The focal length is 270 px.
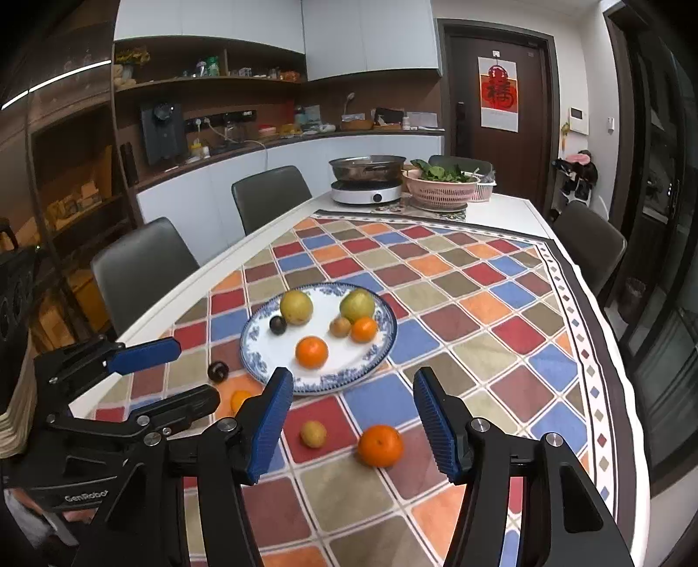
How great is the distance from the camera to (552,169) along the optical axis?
1.526 metres

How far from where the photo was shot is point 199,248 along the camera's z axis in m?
1.069

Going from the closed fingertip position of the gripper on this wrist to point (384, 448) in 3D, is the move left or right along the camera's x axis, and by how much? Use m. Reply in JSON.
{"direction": "right", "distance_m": 0.026}

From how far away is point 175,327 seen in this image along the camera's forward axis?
405 millimetres

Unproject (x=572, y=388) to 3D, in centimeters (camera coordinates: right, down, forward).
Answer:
(27.9, 11.2, 24.4)

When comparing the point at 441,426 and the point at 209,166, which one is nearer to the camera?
the point at 441,426

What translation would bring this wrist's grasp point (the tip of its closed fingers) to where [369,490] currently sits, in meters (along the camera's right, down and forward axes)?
(0.013, 0.133, 0.069)

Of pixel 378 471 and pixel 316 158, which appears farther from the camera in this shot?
pixel 316 158

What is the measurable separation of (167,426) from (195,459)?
53 millimetres

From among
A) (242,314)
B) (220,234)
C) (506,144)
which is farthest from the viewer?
(506,144)

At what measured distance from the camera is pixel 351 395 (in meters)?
0.287

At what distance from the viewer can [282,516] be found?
0.176 meters

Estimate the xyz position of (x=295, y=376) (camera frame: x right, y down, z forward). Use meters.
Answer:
(-0.069, 0.090, 0.306)

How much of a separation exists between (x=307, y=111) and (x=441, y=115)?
1.171 meters

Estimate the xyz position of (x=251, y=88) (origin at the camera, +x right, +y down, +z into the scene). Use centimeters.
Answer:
(-75.0, -157.1, 142.3)

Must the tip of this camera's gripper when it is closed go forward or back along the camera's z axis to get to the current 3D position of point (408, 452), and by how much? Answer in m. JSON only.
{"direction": "forward", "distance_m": 0.096}

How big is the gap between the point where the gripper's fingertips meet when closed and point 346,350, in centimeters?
21.2

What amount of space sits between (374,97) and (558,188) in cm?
165.3

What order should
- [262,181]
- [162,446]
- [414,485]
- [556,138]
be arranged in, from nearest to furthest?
[162,446], [414,485], [262,181], [556,138]

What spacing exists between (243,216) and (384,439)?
2.953 ft

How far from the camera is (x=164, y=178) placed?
2.650 feet

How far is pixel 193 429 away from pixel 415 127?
7.350ft

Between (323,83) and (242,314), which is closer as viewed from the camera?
(242,314)

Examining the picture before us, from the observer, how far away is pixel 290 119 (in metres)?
1.965

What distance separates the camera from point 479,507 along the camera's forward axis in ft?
0.149

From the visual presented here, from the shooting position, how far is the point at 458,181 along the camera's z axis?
719 millimetres

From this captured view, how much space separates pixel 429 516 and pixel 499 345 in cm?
23.8
